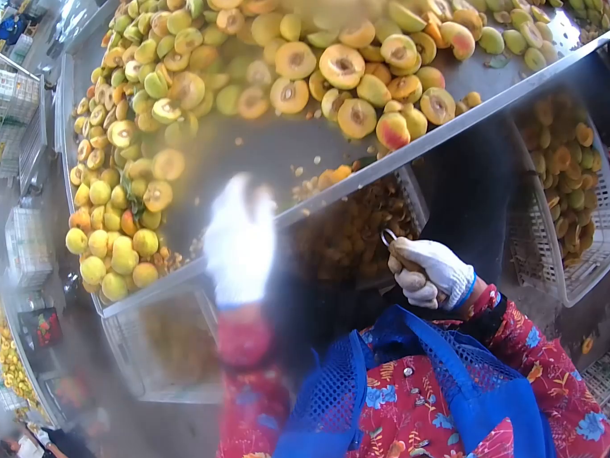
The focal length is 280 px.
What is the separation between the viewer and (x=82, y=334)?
1275mm

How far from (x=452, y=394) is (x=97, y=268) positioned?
2.158 ft

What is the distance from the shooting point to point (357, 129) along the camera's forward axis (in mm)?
414

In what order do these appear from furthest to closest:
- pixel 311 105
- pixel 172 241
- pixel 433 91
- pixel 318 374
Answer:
pixel 172 241 → pixel 311 105 → pixel 433 91 → pixel 318 374

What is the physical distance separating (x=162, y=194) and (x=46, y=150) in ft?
5.825

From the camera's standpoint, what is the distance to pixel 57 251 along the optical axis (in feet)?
4.332

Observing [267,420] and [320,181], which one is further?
[320,181]

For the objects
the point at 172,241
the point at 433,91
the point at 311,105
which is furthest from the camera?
the point at 172,241

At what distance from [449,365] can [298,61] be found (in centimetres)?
46.8

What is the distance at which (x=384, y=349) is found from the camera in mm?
387

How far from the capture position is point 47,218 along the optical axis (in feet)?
4.558

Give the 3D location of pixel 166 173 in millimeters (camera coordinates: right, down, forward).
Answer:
(-272, -110, 487)

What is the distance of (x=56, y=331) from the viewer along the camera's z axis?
130.3 cm

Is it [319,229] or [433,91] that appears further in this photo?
[319,229]

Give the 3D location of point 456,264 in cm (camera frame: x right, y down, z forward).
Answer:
(20.7, 4.9, 33.2)

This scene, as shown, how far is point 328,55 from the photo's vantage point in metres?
0.363

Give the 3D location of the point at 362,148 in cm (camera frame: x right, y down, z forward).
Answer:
(9.7, -13.1, 43.6)

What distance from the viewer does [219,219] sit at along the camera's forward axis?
316 mm

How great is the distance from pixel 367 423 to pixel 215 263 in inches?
10.32

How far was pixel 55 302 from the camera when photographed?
1361 millimetres

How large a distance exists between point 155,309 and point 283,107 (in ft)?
2.947

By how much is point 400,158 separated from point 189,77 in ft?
1.331

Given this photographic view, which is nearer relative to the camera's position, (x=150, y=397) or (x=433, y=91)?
(x=433, y=91)
